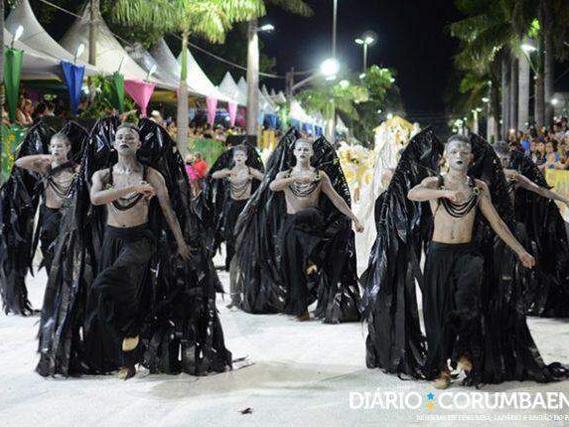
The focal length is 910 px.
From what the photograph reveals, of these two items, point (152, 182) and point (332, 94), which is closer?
point (152, 182)

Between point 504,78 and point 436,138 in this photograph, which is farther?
point 504,78

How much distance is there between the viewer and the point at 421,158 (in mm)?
7179

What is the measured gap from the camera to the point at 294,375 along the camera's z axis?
6.96 metres

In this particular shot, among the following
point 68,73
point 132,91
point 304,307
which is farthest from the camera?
point 132,91

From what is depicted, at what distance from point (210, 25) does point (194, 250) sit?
23.4 metres

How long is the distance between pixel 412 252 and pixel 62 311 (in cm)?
273

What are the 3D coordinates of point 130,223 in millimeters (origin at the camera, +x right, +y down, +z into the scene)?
(-1170, 79, 6908)

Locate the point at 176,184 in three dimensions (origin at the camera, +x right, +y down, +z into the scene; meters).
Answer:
(-0.85, -0.23, 7.19)

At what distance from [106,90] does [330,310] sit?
13.0m

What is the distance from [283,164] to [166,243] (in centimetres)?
312

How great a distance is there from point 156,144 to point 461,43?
170 ft

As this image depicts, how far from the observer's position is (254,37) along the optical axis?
35075mm

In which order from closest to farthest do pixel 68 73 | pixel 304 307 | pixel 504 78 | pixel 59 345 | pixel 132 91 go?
pixel 59 345, pixel 304 307, pixel 68 73, pixel 132 91, pixel 504 78

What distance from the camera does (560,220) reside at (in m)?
10.6

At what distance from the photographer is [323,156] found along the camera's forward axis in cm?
1052

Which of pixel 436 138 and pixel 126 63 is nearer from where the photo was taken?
pixel 436 138

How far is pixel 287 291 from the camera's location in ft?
32.6

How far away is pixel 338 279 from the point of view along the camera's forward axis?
388 inches

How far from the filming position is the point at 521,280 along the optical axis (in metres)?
7.12

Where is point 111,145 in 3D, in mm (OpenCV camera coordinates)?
(-1362, -537, 7159)

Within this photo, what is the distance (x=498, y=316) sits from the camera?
6.85 metres

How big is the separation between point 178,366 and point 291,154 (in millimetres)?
3703
